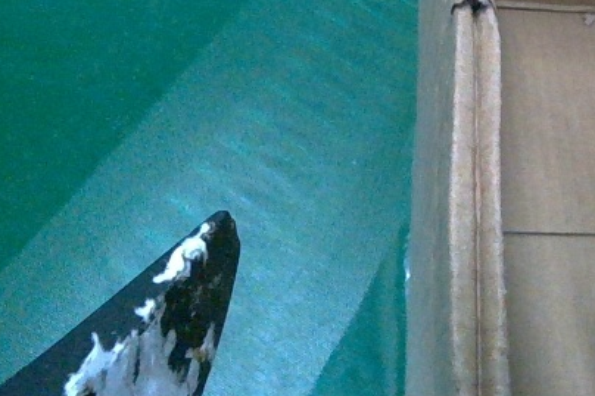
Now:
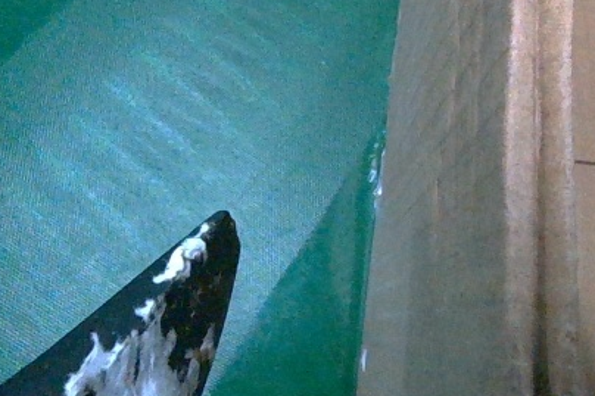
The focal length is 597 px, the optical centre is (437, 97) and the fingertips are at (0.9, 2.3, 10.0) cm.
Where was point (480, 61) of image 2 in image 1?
[444, 152]
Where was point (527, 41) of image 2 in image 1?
[466, 137]
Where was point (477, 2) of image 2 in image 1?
[443, 107]
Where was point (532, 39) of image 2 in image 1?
[470, 134]
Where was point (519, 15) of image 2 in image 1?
[458, 118]
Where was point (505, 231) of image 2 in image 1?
[450, 276]
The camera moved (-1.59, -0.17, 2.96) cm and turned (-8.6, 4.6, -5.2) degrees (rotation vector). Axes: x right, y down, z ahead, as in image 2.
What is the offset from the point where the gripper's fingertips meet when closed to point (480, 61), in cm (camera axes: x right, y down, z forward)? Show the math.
In image 1: (444, 152)
Lens distortion: small
Corrected for the turn = (444, 152) rotated by (8.6, -4.6, 5.2) degrees = (395, 61)
Shift in x = 395 − 480 = -85 px
Pixels from centre = 395 − 437 = -42 px
Depth = (focal length × move right − pixels from centre × move ahead) ÷ shift = (597 × (-1.59) − (-42) × 2.96) ÷ (-85) = (-949.23 − (-124.32)) ÷ (-85) = -824.91 ÷ (-85) = 9.7 cm
Right of the camera = (x − centre x) × depth ÷ focal length = (480 − 437) × 9.7 ÷ 597 = 0.7 cm
Down from the camera = (y − centre y) × depth ÷ focal length = (61 − 97) × 9.7 ÷ 597 = -0.6 cm
Offset = (right, down, depth) − fingertips = (0.7, -0.6, 9.7) − (0.9, 2.3, 10.0) = (-0.2, -2.9, -0.3) cm
If I closed now, would that point be between the fingertips? no
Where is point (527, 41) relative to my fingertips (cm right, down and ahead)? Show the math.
In image 1: (466, 137)
Lens distortion: small
Corrected for the turn = (466, 137) rotated by (8.6, -4.6, 5.2) degrees = (418, 48)
Shift in x = 418 − 527 = -109 px
Pixels from centre = 418 − 437 = -19 px
Depth = (focal length × move right − pixels from centre × move ahead) ÷ shift = (597 × (-1.59) − (-19) × 2.96) ÷ (-109) = (-949.23 − (-56.24)) ÷ (-109) = -892.99 ÷ (-109) = 8.2 cm
Right of the camera = (x − centre x) × depth ÷ focal length = (527 − 437) × 8.2 ÷ 597 = 1.2 cm
Down from the camera = (y − centre y) × depth ÷ focal length = (41 − 97) × 8.2 ÷ 597 = -0.8 cm
Offset = (right, down, depth) − fingertips = (1.2, -0.8, 8.2) − (0.9, 2.3, 10.0) = (0.3, -3.1, -1.8) cm
If I closed now, would that point be between the fingertips? no
